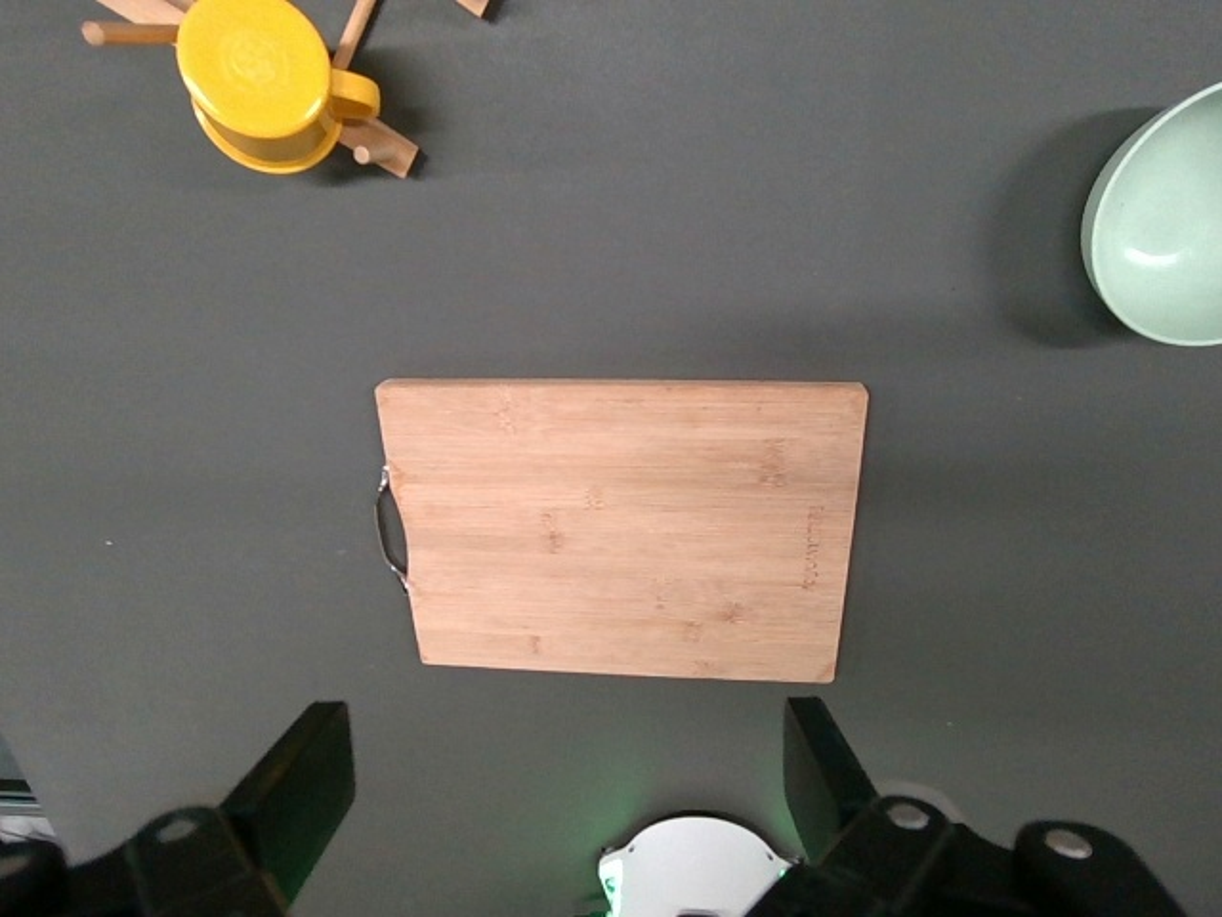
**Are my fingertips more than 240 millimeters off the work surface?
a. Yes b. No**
a. Yes

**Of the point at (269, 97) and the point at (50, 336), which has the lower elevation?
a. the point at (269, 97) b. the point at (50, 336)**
b. the point at (50, 336)

